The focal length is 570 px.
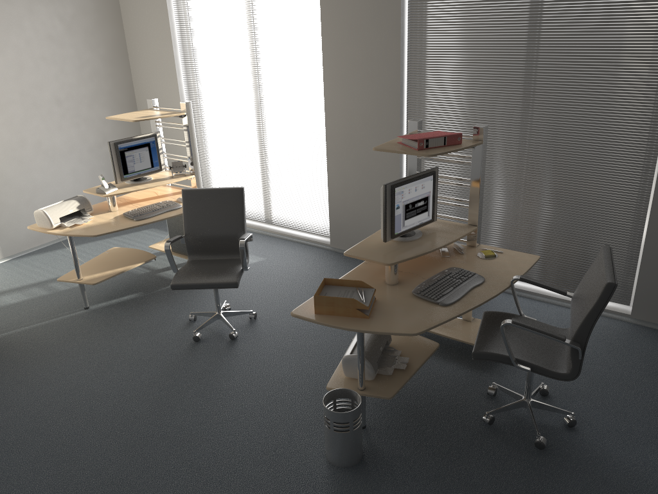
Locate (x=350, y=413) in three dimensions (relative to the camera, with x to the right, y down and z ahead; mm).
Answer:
(112, 868, 2968)

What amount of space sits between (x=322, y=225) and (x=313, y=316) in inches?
112

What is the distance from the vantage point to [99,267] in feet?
16.4

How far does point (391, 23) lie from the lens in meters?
4.66

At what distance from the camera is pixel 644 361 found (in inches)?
153

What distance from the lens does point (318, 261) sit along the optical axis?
5.61 metres

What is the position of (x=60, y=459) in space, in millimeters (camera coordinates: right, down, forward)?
(-1530, 1208, 3242)

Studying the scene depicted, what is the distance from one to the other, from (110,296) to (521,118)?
379cm

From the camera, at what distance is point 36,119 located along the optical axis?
594 centimetres

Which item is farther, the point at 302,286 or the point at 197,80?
the point at 197,80

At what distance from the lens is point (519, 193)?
460 centimetres

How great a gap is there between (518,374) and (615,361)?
2.29 feet

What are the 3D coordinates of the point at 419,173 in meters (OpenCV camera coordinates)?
(0.57, -0.46, 3.62)

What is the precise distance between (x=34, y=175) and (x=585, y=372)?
18.2ft

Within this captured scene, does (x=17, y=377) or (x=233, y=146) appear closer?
(x=17, y=377)

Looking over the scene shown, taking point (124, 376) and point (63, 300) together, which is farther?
point (63, 300)

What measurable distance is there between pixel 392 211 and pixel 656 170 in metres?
2.03

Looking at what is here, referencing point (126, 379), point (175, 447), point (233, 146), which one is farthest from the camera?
point (233, 146)

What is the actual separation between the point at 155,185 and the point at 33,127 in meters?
1.85

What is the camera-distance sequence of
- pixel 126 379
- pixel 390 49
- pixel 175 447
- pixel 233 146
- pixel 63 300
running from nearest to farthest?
pixel 175 447 → pixel 126 379 → pixel 390 49 → pixel 63 300 → pixel 233 146

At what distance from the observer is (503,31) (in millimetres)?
4248

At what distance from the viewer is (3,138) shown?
571 cm

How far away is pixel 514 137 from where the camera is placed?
176 inches
